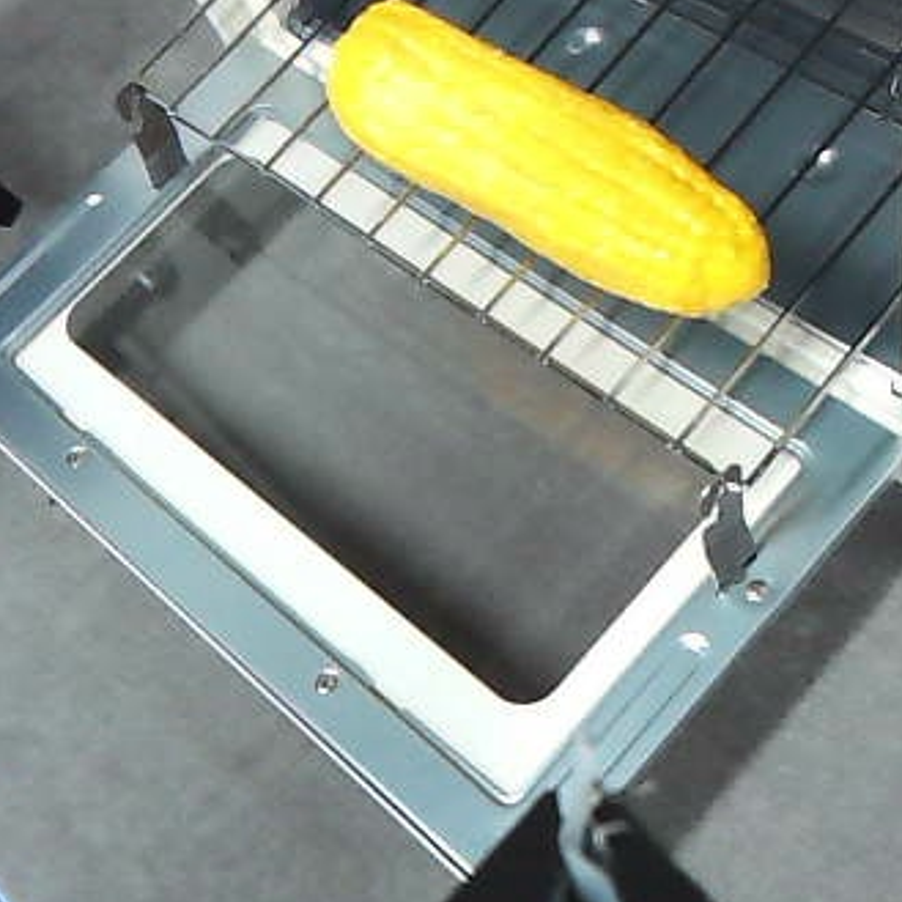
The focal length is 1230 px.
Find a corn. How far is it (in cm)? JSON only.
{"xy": [538, 154], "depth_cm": 30.4}
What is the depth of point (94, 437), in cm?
40.3
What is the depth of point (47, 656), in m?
0.41
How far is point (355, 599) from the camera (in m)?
0.36
